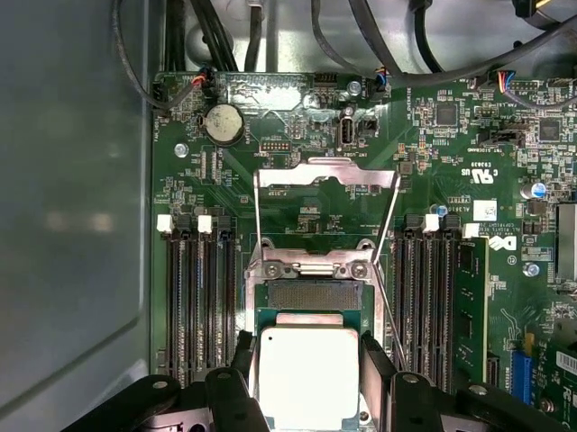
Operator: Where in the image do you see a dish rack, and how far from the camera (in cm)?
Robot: This photo doesn't show any dish rack.
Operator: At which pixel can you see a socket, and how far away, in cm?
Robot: (311, 293), 15.1cm
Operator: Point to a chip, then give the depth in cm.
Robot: (306, 379), 14.5cm
